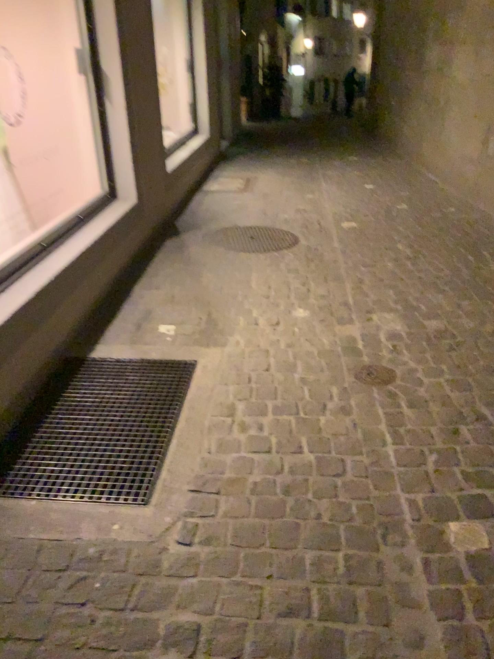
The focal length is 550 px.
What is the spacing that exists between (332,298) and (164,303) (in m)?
0.95

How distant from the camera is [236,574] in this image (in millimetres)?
1506

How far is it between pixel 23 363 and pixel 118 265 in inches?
50.4

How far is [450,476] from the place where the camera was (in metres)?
1.81

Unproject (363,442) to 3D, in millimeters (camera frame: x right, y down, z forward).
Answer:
(427, 440, 1994)

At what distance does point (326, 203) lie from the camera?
15.9 feet

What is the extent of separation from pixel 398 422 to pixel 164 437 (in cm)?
89

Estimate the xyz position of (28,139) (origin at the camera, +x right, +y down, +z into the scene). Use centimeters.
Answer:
(-143, -121, 360)

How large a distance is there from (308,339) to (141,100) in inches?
89.9

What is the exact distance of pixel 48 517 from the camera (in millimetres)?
1713

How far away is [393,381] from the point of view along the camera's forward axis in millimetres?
2338

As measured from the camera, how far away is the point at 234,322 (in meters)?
2.88

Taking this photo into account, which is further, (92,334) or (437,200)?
(437,200)

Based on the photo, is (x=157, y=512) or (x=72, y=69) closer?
(x=157, y=512)

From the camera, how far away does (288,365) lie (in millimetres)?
2479

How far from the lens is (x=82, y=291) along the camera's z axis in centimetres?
293

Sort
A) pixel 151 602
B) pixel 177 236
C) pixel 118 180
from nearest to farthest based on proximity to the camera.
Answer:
pixel 151 602 → pixel 118 180 → pixel 177 236

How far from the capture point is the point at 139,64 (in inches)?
147

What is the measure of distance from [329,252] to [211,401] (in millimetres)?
1877

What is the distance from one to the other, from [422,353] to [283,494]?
111 cm

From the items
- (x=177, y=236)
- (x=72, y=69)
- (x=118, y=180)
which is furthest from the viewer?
(x=177, y=236)

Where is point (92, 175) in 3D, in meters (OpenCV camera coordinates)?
(-1.06, -1.02, 3.78)

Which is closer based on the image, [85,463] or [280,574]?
[280,574]
